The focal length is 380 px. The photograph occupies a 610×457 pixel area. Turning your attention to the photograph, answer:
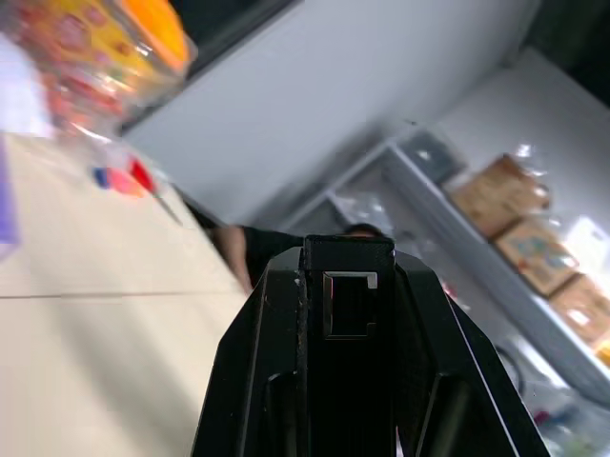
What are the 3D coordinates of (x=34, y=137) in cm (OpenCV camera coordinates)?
(-29.0, -10.0, 39.7)

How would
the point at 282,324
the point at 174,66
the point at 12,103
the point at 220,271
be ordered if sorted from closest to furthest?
the point at 282,324 → the point at 12,103 → the point at 174,66 → the point at 220,271

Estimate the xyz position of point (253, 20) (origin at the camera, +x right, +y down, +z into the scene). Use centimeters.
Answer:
(-14.4, -57.8, 102.3)

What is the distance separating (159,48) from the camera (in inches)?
17.00

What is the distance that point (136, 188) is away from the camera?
1.947 feet

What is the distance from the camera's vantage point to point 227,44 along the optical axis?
102.7 centimetres

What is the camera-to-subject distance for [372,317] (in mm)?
80

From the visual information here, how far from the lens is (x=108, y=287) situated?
33.3cm

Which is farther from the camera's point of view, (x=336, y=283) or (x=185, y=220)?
(x=185, y=220)

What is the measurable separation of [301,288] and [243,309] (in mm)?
13

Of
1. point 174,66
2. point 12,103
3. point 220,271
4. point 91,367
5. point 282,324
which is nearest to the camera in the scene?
point 282,324

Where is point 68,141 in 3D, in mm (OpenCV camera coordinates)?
(-285, -107, 446)

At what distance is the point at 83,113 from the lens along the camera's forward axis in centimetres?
43.3

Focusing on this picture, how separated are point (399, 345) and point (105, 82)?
1.506 feet

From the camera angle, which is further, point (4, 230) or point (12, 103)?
point (12, 103)

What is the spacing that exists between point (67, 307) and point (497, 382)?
0.290 m

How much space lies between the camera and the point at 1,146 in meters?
0.329

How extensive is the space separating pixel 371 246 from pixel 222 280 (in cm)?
64.8

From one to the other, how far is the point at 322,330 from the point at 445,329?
25 mm

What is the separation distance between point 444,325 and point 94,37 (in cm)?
46.3

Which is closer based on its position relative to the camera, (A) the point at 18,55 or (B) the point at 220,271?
(A) the point at 18,55

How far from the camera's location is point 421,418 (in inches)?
2.51

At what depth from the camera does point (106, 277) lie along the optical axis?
1.124 feet
